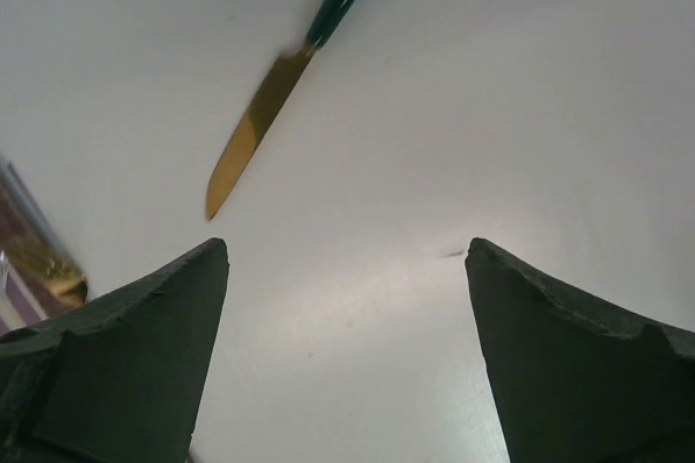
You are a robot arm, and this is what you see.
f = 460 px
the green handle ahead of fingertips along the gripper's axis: 12.5cm
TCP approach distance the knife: 12.0cm
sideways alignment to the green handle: 1.3cm left
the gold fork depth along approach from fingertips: 7.0cm
